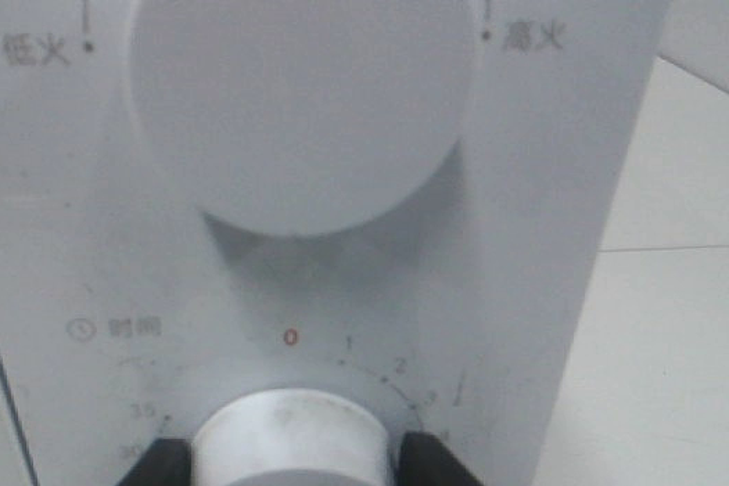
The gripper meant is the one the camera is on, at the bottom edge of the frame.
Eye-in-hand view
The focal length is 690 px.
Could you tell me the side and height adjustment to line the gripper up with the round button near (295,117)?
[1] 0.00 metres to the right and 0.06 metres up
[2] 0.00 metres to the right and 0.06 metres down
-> [1] 0.00 metres to the right and 0.06 metres up
